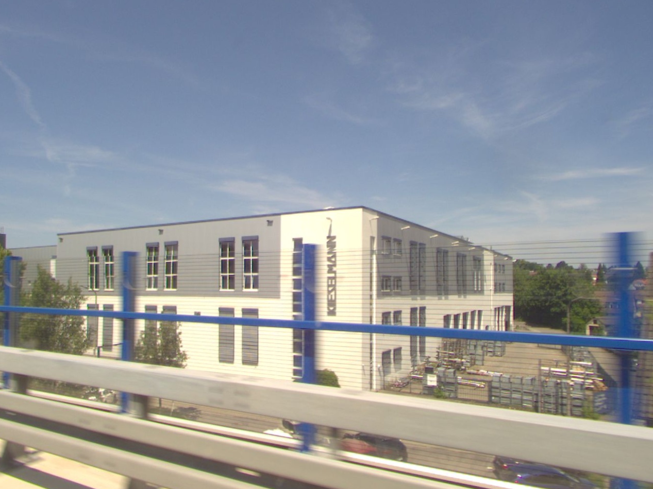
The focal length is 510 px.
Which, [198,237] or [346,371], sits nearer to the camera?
[346,371]

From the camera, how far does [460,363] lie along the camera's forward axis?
6265 cm

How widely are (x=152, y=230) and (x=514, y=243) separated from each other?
58.4 metres

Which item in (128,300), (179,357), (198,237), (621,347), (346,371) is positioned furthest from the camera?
(198,237)

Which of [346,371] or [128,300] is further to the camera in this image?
[346,371]

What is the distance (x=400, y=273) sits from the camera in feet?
174

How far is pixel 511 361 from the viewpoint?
230ft

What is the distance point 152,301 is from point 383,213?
27970mm

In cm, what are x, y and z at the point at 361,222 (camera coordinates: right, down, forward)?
(300, -186, 4509)

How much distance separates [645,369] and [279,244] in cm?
3434

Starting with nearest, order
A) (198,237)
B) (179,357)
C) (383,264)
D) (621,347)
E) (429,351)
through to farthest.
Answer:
1. (621,347)
2. (179,357)
3. (383,264)
4. (198,237)
5. (429,351)

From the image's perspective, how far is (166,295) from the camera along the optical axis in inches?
2180

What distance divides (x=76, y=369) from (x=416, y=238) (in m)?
40.4

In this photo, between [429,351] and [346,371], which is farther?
[429,351]

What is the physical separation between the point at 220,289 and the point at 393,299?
58.4ft

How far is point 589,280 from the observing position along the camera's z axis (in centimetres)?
299

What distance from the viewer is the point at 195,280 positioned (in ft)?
177

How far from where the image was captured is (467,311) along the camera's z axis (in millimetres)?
77790

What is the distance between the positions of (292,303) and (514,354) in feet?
146

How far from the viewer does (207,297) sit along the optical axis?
173 ft

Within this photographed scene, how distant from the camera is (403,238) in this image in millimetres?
54131

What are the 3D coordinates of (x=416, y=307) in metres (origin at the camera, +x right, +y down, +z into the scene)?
(9.94, 6.74, 57.27)

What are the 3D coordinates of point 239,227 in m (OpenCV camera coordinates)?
(-8.96, -1.64, 51.41)
